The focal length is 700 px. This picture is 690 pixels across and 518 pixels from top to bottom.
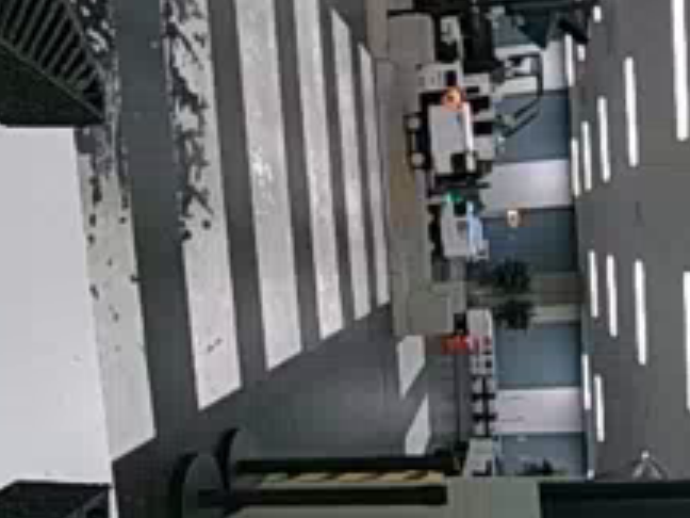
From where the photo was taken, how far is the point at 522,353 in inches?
452.24

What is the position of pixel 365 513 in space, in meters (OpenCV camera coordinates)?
(0.079, 0.985, 2.631)

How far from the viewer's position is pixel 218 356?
271.3 centimetres

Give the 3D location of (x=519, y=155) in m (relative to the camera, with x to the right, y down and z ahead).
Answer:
(2.958, -1.757, 11.856)

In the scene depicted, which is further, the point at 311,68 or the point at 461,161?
the point at 461,161

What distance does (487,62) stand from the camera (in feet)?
32.535

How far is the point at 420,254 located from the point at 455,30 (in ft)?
10.393

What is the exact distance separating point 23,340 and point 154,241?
178.8 cm

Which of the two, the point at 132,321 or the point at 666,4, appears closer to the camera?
the point at 132,321

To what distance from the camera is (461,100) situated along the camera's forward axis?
7.266 metres

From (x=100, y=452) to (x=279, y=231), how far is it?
2.921 metres

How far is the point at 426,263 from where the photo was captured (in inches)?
309.51

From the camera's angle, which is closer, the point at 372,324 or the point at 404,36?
the point at 372,324

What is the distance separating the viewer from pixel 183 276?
2.484 m

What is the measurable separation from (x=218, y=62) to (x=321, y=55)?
1786 mm

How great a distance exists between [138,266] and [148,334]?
8.53 inches

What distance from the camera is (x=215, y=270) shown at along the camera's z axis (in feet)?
9.035

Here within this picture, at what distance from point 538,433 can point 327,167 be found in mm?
8455

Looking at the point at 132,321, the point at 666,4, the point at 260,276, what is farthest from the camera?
the point at 666,4

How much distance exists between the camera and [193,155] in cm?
264.3

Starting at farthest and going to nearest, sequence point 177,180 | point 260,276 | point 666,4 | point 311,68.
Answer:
point 666,4
point 311,68
point 260,276
point 177,180

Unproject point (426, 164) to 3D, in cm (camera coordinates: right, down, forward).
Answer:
(87.6, -100.7, 753.1)

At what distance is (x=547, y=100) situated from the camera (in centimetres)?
1175.5
